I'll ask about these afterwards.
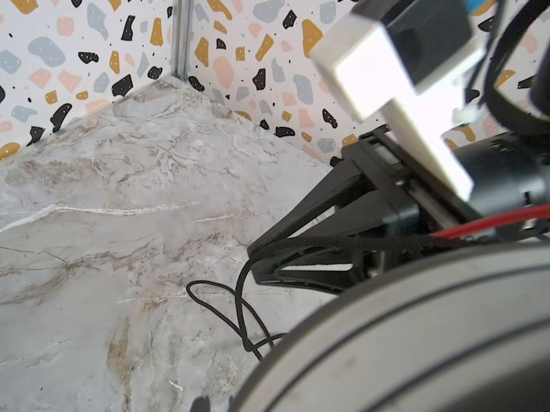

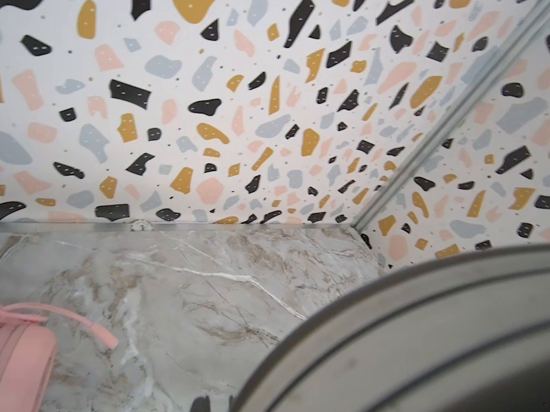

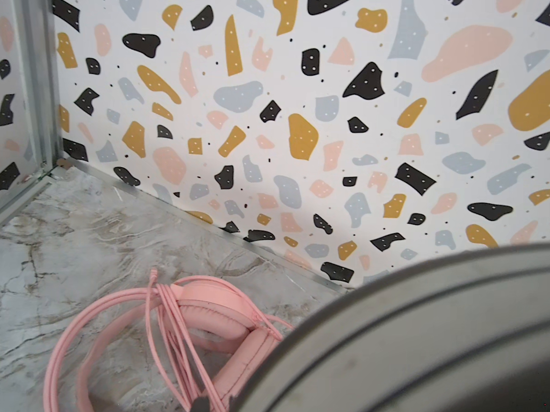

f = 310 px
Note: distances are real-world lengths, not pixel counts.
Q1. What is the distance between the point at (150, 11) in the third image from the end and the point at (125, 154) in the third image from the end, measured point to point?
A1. 29.0 cm

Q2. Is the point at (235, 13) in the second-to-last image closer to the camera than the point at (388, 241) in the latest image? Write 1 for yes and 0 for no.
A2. 1

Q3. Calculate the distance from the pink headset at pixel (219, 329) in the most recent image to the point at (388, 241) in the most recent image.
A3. 32.5 cm

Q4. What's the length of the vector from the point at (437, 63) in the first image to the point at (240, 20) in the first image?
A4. 61.8 cm

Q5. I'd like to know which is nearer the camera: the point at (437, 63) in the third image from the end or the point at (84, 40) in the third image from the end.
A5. The point at (437, 63) in the third image from the end

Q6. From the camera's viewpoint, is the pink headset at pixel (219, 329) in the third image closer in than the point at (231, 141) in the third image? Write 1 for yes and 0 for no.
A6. 1

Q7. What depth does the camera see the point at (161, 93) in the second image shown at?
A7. 40.9 cm

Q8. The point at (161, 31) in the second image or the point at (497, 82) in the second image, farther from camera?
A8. The point at (497, 82) in the second image

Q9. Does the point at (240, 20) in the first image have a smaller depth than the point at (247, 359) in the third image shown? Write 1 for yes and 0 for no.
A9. 0

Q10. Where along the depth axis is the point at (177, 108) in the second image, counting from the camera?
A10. 43.6 cm

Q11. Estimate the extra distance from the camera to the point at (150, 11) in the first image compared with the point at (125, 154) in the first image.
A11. 10.6 cm

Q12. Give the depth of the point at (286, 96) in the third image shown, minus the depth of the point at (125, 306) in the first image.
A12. 6.9 cm

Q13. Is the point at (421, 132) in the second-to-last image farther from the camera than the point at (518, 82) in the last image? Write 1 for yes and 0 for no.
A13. 1

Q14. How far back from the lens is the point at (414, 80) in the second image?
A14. 65.5 cm

